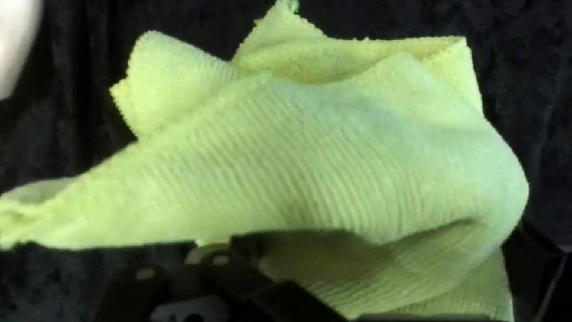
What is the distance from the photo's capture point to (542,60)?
0.170m

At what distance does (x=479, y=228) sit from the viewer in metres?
0.113

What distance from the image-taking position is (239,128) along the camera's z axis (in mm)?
100

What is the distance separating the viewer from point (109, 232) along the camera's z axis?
98 millimetres

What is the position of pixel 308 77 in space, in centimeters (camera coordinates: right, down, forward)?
(0.7, -2.6, 13.6)

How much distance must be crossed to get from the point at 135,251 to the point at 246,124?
0.107 metres

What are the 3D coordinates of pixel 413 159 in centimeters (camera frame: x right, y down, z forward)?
(3.0, 0.0, 10.2)

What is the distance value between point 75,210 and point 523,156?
0.539ft

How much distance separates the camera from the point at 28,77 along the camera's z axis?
0.548 ft

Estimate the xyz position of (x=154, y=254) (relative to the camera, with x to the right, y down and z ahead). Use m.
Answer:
(-0.055, 0.039, 0.181)

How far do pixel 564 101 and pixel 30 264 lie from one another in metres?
0.227

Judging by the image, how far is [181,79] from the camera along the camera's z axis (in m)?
0.120

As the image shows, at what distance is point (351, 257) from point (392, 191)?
1.45 inches

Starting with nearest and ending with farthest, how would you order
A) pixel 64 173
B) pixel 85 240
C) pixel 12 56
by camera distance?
pixel 85 240
pixel 12 56
pixel 64 173

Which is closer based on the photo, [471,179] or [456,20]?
[471,179]

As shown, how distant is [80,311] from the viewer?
18.5cm

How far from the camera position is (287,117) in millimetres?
100

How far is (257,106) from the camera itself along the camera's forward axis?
0.100 metres

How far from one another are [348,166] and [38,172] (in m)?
0.136

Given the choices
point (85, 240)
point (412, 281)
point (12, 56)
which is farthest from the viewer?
point (12, 56)

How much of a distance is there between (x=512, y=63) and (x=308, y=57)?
0.291 feet

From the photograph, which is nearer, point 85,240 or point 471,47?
point 85,240

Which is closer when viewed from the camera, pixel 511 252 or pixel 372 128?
pixel 372 128
